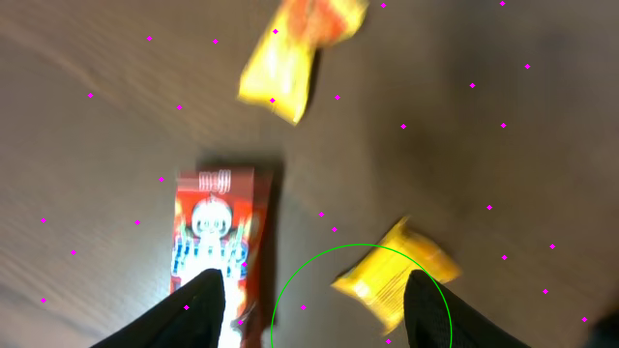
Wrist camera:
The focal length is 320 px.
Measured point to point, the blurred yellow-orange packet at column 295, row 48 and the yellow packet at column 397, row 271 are 8 inches apart.
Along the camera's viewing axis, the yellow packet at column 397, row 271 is 10 inches out.
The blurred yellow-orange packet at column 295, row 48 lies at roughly 10 inches from the camera.
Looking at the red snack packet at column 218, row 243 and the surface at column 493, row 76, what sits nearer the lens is the red snack packet at column 218, row 243.
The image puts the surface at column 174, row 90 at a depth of 11 inches.
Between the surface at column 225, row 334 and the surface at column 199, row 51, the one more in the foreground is the surface at column 225, row 334.
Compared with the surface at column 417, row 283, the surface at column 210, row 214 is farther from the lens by 6 inches.
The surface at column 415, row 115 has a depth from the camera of 11 inches.
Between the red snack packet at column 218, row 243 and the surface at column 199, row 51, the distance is 7 inches.
